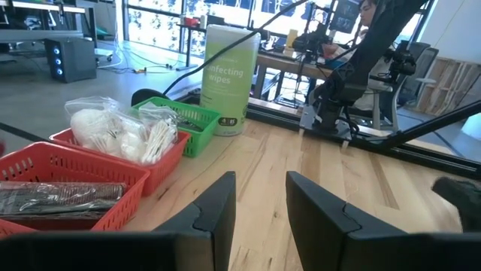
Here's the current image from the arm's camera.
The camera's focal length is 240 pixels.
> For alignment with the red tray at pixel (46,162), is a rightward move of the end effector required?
Nope
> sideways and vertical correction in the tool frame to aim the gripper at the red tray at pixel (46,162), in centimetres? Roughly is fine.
Left 25cm; down 8cm.
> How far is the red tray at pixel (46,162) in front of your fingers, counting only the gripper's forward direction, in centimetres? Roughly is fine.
Approx. 17cm.
